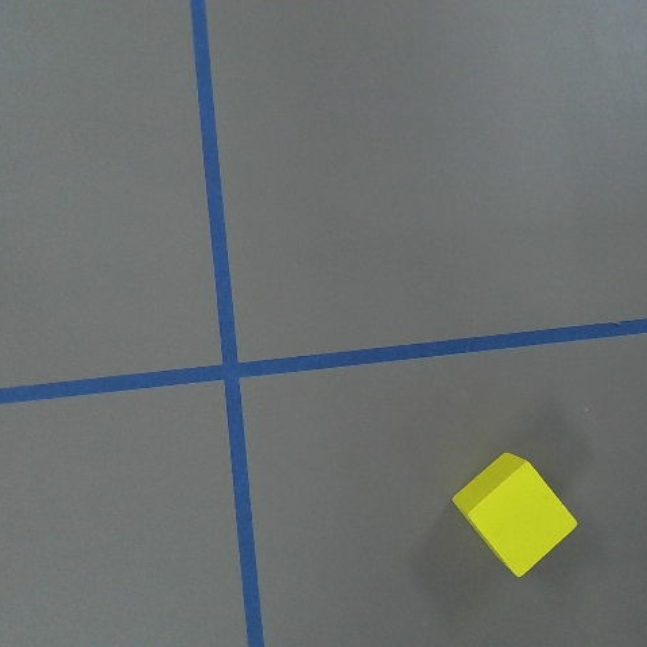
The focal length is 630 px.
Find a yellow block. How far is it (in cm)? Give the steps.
Location: (510, 504)
Endpoints: (482, 472), (548, 551)
Span in pixels = √((548 − 482)² + (551 − 472)²) = 103 px
Actual span ≈ 6.3 cm
Distance = focal length × actual span ÷ span in pixels = 630 × 6.3 ÷ 103 = 38.5 cm
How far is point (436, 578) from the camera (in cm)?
41.7
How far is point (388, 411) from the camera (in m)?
0.424
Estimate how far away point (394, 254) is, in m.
0.433
